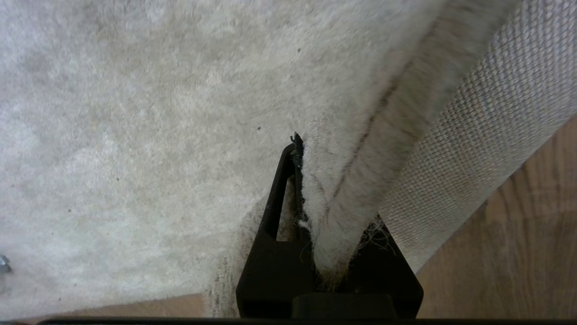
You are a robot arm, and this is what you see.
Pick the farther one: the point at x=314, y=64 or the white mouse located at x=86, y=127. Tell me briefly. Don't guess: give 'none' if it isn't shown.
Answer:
none
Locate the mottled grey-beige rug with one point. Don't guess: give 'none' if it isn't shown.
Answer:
x=135, y=135
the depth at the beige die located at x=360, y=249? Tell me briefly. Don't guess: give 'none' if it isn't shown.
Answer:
none
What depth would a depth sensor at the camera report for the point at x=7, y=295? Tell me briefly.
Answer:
The point at x=7, y=295 has a depth from the camera of 0.556 m.
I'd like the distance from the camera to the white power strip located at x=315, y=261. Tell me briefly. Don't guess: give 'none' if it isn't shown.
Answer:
none
